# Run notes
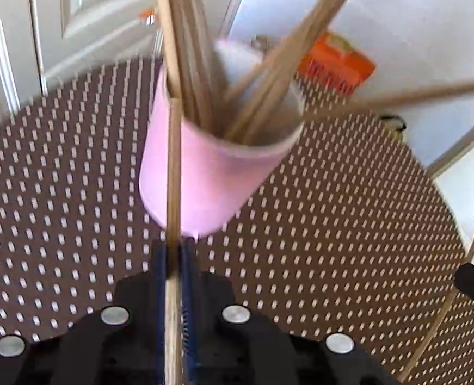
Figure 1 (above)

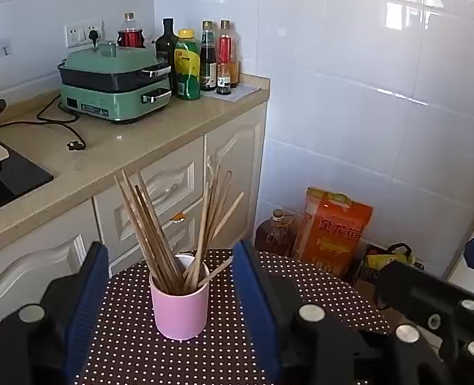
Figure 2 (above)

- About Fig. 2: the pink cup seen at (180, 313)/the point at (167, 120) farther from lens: The point at (167, 120)
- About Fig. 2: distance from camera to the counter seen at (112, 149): 78.0 cm
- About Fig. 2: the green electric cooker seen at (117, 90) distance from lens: 83.7 cm
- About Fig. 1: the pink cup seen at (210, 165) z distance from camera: 18.5 cm
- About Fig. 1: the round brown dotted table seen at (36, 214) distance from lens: 22.3 cm
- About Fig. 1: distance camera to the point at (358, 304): 28.4 cm
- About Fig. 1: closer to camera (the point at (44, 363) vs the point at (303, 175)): The point at (44, 363)
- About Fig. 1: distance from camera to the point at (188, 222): 24.3 cm
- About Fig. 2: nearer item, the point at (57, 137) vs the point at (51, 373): The point at (51, 373)
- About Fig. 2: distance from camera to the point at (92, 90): 86.5 cm
